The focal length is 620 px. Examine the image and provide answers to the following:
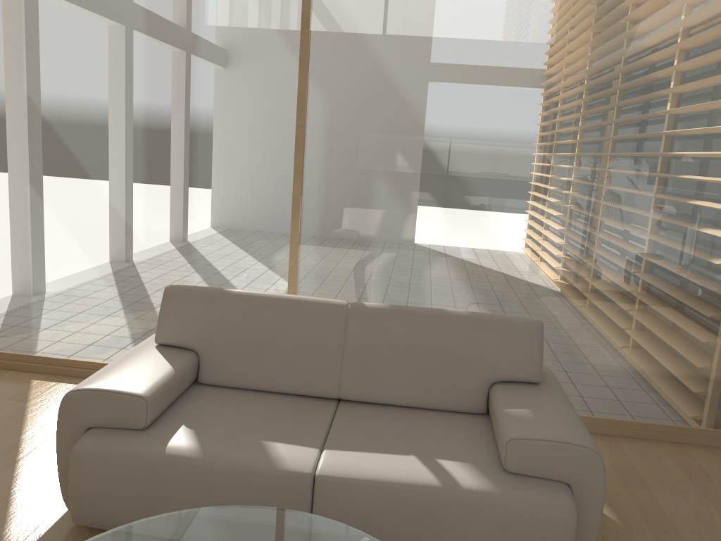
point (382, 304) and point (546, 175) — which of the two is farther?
point (546, 175)

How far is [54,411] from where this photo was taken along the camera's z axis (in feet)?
11.3

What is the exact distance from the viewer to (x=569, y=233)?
348 cm

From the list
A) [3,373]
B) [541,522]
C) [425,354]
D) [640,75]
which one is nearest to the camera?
[541,522]

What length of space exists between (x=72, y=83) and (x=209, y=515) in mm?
2773

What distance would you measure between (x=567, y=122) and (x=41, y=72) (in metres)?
3.02

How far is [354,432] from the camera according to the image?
250 cm

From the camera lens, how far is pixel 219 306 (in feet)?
9.49

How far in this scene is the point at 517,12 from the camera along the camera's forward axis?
10.8ft

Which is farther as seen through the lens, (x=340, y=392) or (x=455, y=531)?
(x=340, y=392)

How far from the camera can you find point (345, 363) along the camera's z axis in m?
2.79

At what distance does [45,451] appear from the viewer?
3.02 metres

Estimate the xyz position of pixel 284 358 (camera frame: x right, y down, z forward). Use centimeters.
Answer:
(-34, 40, 282)

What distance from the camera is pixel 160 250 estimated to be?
3.77 meters

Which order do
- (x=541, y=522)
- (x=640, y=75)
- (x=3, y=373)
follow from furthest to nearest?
(x=3, y=373) → (x=640, y=75) → (x=541, y=522)

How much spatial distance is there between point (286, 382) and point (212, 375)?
0.34m

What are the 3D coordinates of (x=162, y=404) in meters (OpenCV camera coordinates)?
(-0.79, 0.54, 2.49)

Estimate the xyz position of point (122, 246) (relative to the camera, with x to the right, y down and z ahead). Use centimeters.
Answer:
(-144, -15, 379)

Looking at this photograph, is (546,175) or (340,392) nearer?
(340,392)

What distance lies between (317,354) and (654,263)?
1.98 metres

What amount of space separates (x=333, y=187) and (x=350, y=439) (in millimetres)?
1601

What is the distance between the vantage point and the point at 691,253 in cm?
343

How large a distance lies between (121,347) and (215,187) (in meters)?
1.19
